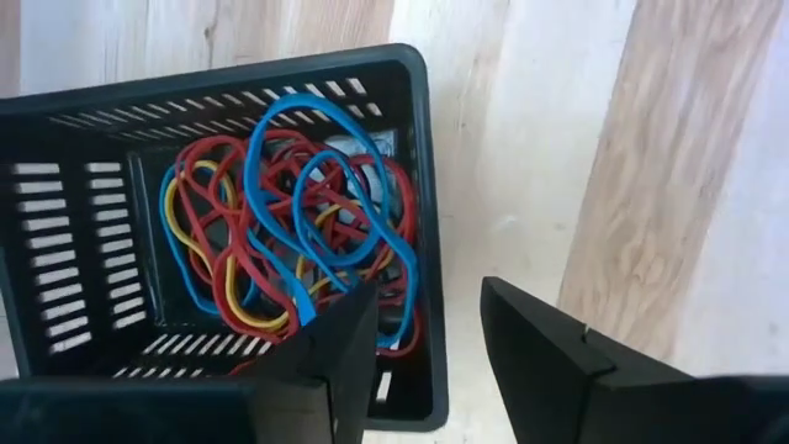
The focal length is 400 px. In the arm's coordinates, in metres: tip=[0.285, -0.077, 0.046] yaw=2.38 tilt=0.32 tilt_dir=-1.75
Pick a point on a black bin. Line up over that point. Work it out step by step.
Black bin: pixel (102, 321)
Where the gripper would land: (435, 291)
Gap right in the picture ~ -0.144 m
Gap up in the picture ~ -0.026 m
Picture right, in the arm's axes = (cos(yaw), sin(yaw)) = (cos(2.38), sin(2.38)) = (-0.724, 0.690)
Picture up, in the arm's axes = (-sin(yaw), cos(yaw)) = (-0.690, -0.724)
Move = gap right * picture right + gap up * picture up = -0.144 * (-0.724, 0.690) + (-0.026) * (-0.690, -0.724) = (0.122, -0.081) m
Target = tip + move = (0.285, -0.077) + (0.122, -0.081) = (0.407, -0.158) m
Length of the move = sqrt(0.122**2 + (-0.081)**2) = 0.146 m
Already lined up (within 0.02 m)? 0.146 >= 0.02, so no
